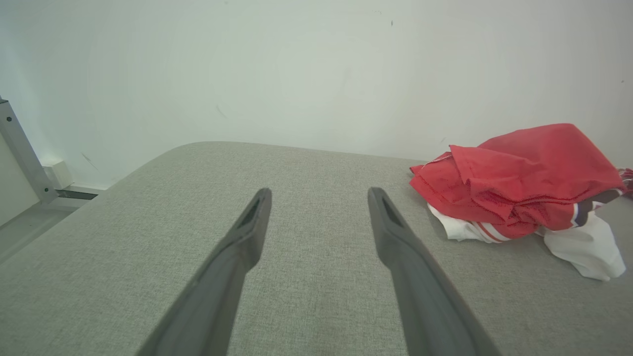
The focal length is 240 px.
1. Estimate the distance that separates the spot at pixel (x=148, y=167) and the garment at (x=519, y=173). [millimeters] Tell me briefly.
Looks like 513 mm.
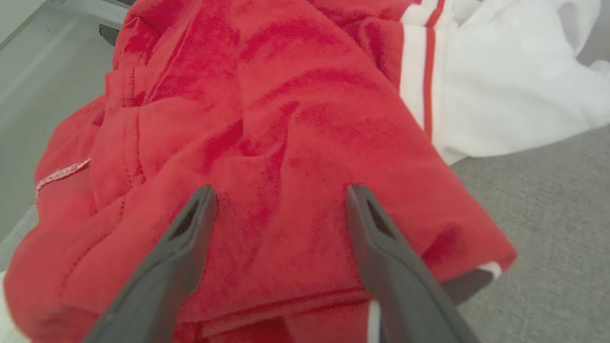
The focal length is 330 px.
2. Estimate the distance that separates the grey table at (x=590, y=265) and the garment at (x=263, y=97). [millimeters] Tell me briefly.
Looks like 153 mm.
